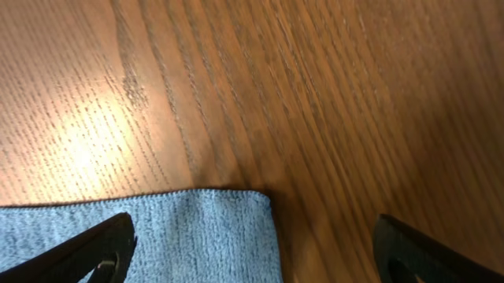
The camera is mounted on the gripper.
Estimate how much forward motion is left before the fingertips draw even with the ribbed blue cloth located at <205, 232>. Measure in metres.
0.040
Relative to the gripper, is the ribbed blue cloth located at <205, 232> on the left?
Yes.
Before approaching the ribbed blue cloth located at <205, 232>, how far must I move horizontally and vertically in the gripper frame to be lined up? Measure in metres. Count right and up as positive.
-0.025, -0.038
